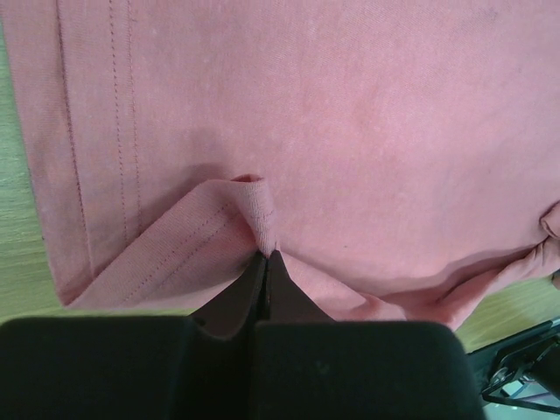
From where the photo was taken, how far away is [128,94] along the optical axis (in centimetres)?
12.4

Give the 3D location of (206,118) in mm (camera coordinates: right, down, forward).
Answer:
(-31, -39, 139)

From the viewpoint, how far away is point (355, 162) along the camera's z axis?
18.1 centimetres

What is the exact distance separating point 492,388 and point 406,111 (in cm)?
43.1

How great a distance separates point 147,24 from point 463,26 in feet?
0.492

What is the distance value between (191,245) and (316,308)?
3.30 inches

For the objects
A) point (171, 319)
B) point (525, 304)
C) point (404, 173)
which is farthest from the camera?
point (525, 304)

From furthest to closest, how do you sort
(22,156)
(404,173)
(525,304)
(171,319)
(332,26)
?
(525,304), (404,173), (332,26), (22,156), (171,319)

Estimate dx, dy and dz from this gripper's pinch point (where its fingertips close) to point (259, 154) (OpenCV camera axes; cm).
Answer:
(-0.4, -4.6, 0.7)

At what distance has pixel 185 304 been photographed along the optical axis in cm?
17.1

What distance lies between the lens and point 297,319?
7.8cm

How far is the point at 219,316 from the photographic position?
79mm

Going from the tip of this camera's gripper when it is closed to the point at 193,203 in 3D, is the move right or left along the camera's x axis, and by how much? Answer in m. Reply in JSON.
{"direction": "left", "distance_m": 0.031}

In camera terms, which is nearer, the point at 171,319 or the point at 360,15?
the point at 171,319

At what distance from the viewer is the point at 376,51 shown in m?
0.157

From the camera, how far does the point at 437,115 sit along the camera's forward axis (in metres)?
0.190

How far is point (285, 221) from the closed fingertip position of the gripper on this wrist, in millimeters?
35

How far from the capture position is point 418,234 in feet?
0.759

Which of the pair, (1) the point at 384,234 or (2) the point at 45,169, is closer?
(2) the point at 45,169

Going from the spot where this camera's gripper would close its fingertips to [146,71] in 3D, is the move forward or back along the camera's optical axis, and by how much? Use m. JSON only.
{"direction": "back", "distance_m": 0.026}

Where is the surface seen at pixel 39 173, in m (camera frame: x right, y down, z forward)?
(-0.089, -0.015, 0.124)

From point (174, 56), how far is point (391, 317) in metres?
0.214

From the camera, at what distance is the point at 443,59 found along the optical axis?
174 millimetres

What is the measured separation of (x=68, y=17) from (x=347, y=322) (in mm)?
127

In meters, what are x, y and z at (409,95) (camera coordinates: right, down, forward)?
(0.066, -0.061, 0.176)

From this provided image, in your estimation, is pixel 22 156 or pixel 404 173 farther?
pixel 404 173

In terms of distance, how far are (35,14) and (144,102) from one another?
0.039 m
